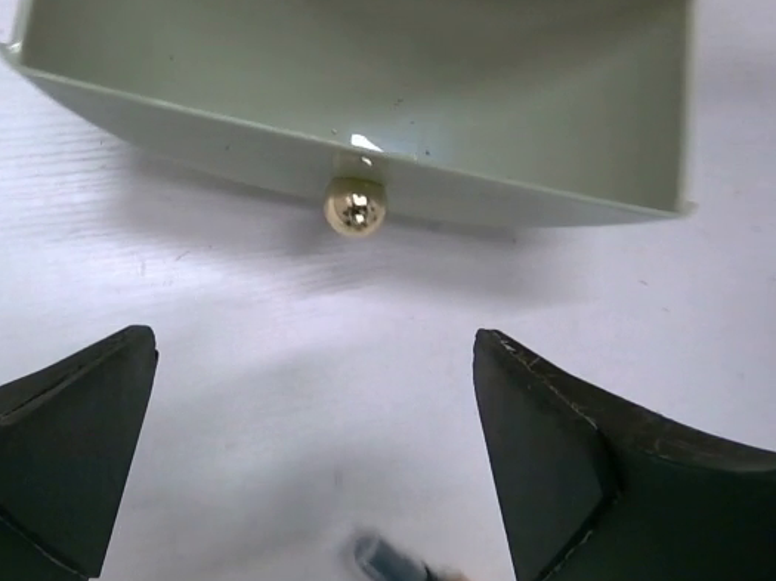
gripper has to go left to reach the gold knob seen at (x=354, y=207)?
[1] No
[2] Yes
1
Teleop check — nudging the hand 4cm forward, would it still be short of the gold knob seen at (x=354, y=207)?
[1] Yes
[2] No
1
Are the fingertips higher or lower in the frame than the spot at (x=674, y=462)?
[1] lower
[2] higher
2
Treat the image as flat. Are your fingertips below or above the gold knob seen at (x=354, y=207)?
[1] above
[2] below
2
